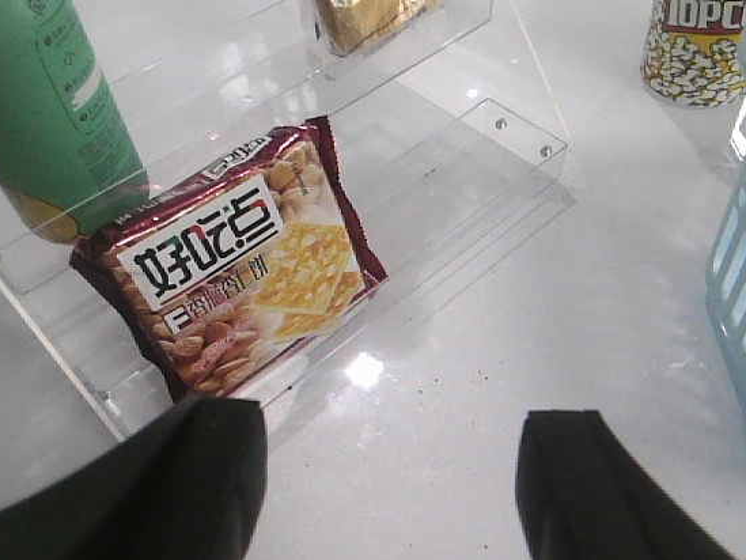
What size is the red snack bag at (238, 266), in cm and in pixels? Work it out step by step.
Real span: about 13.6 cm
Endpoints: (132, 330), (348, 202)
Span in pixels = sqrt((348 - 132)^2 + (330 - 202)^2) = 251 px
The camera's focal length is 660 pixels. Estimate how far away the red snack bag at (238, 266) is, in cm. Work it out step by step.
Depth = focal length * real span / span in pixels = 660 * 13.6 / 251 = 35.8 cm
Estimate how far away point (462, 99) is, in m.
0.563
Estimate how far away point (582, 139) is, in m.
0.529
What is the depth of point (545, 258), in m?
0.457
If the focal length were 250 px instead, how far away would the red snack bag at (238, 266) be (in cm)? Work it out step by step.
Depth = focal length * real span / span in pixels = 250 * 13.6 / 251 = 13.5 cm
